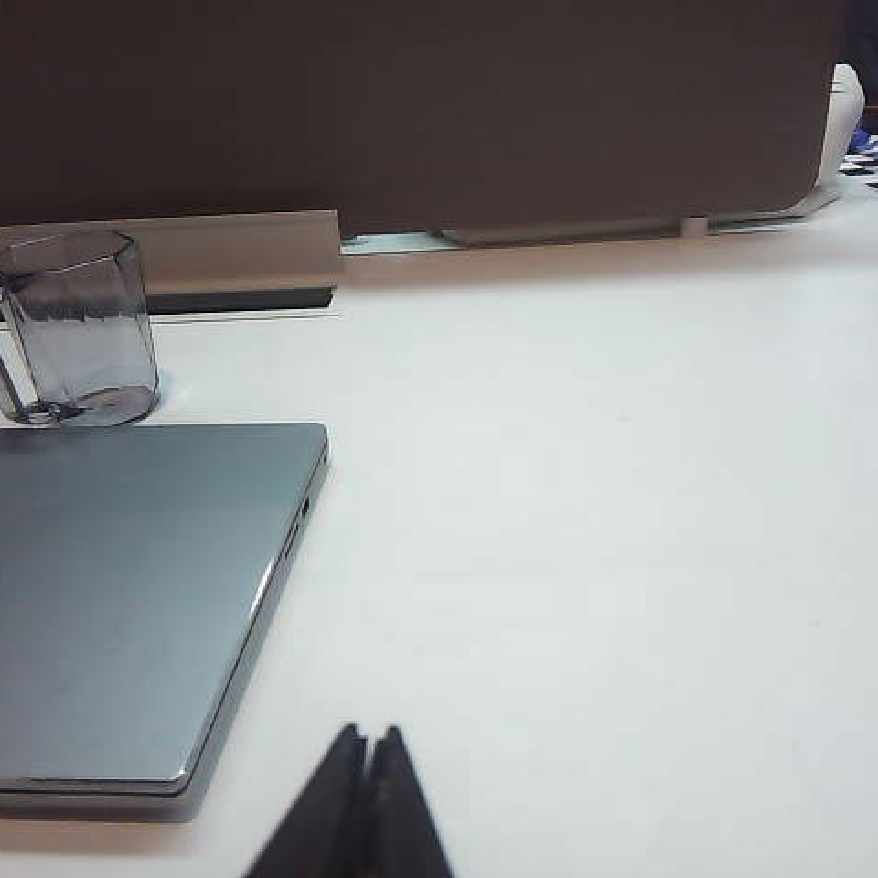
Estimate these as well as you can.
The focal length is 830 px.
**Question:** How far are the fingers' ends from the cup?
**Answer:** 432 mm.

**Question:** Is the laptop at a distance of less than 200 mm from the tips of the gripper fingers? Yes or no?
**Answer:** No.

